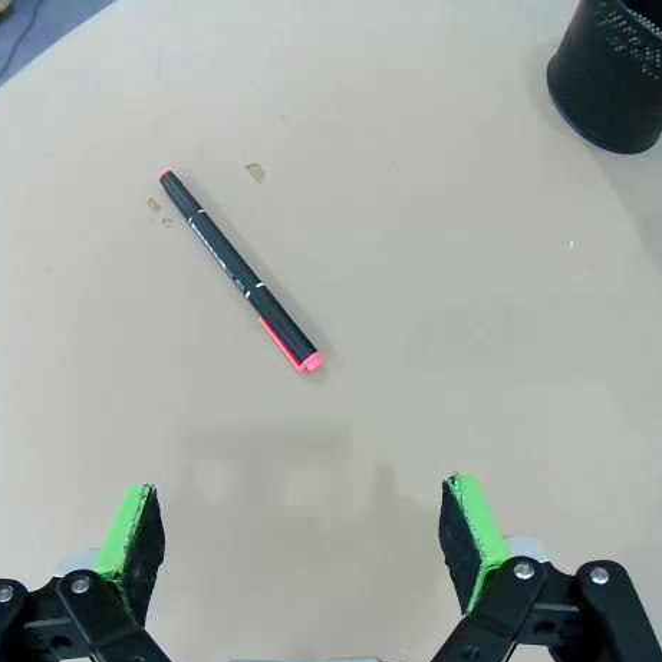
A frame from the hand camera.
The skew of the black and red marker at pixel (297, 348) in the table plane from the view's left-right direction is 51 deg.
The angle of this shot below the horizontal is 81 deg.
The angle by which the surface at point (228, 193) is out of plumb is 90 deg.
